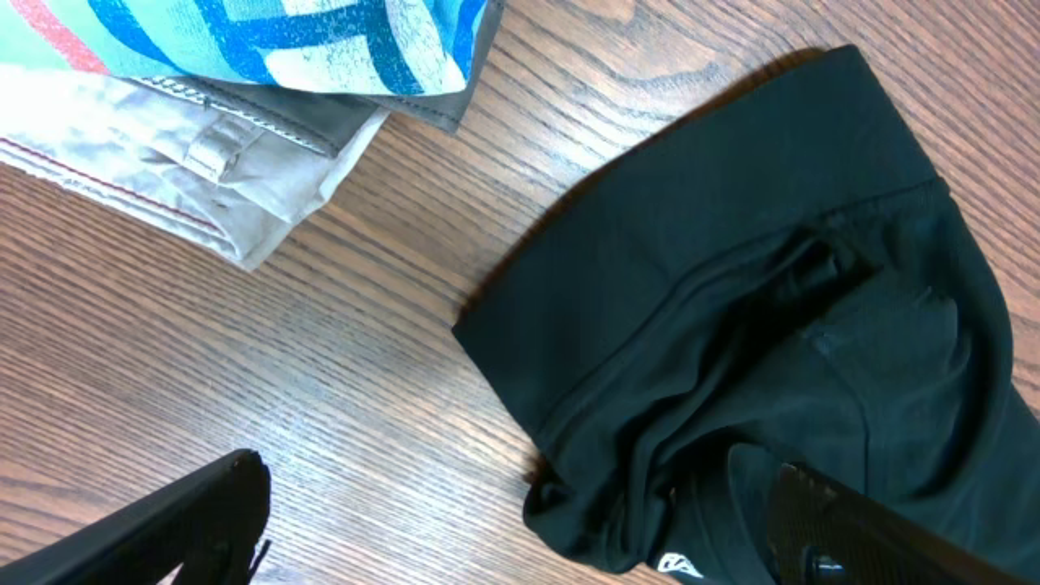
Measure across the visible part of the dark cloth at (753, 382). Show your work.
Real size ≈ 18.5 cm
Endpoints: (548, 460), (998, 291)
Size in the image = sqrt((998 - 548)^2 + (460 - 291)^2) = 481 px
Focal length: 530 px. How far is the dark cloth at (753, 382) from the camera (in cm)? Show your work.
Distance from the camera = focal length * real size / size in the image = 530 * 18.5 / 481 = 20.4 cm
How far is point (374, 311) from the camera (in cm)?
21.3
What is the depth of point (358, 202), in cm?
20.2
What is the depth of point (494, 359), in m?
0.21
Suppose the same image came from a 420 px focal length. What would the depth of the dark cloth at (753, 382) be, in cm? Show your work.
Distance from the camera = focal length * real size / size in the image = 420 * 18.5 / 481 = 16.2 cm
